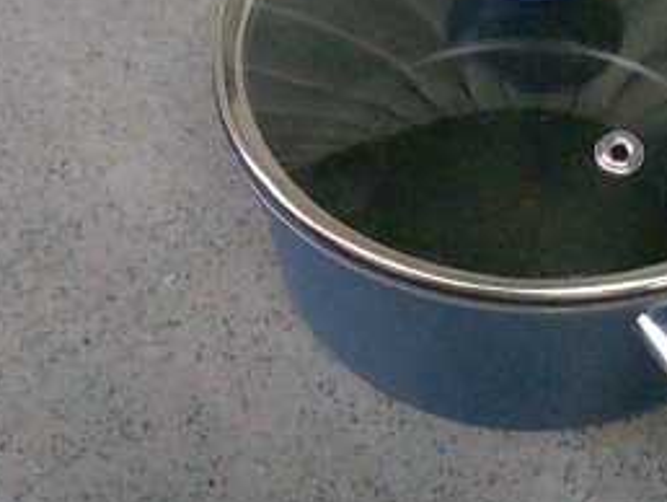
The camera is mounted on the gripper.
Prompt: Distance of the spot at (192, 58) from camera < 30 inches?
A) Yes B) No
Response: A

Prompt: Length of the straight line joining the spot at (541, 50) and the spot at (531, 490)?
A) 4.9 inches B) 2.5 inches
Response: A

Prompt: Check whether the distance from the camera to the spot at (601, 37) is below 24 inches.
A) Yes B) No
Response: A

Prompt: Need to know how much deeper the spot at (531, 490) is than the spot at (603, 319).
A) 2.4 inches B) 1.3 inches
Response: A

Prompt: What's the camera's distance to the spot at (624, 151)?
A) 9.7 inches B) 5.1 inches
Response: A

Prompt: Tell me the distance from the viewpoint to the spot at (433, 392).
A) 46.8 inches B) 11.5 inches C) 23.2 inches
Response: B

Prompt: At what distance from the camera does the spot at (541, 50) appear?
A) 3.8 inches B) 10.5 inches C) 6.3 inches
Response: B

